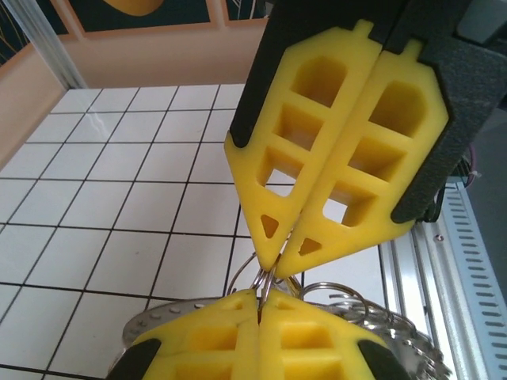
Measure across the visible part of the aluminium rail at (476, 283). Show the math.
Physical size ≈ 4.2 cm
Opposite edges: (463, 287), (496, 278)
Apparent size = √((496 - 463)² + (287 - 278)²) = 34 px
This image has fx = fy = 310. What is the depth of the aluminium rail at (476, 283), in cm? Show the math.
Depth = focal length · physical size / apparent size = 310 · 4.2 / 34 = 38.3 cm
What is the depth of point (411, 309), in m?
0.366
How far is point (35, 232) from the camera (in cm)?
51.0
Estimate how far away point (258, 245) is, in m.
0.086
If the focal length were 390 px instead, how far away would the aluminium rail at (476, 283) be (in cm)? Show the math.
Depth = focal length · physical size / apparent size = 390 · 4.2 / 34 = 48.2 cm
